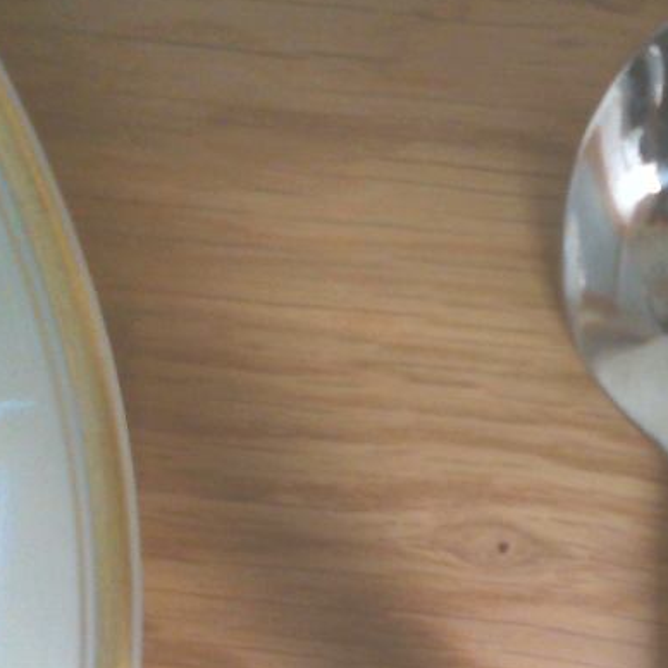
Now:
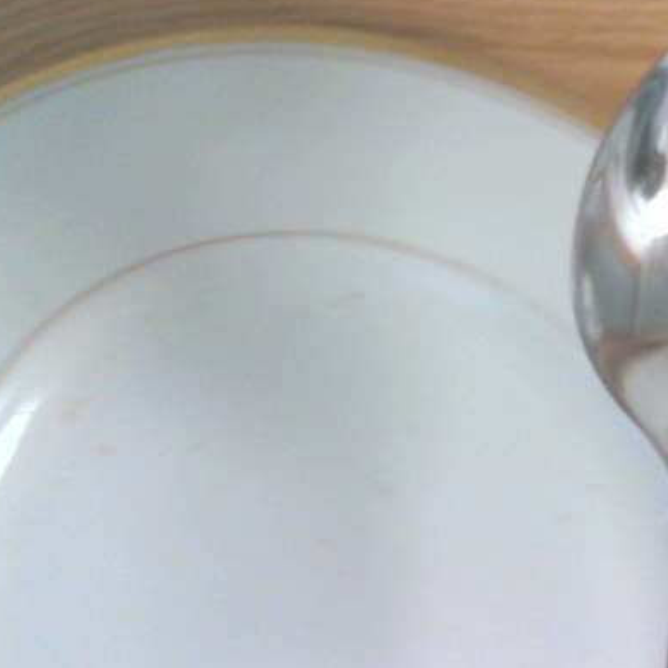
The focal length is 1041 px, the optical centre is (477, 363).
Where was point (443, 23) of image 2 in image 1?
out of view
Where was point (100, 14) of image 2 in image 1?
out of view
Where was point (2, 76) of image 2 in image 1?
out of view
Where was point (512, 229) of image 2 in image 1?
out of view
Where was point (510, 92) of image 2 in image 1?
out of view
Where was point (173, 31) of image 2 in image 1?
out of view
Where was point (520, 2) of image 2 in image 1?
out of view
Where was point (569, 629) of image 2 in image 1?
out of view
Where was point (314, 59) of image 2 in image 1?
out of view
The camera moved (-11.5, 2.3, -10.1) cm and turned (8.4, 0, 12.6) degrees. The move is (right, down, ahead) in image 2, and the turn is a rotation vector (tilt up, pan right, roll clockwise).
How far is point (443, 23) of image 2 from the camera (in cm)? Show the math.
In image 1: out of view, so can't triangulate
Estimated depth ≈ 23.5 cm
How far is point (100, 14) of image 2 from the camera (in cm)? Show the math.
In image 1: out of view, so can't triangulate
Estimated depth ≈ 23.3 cm
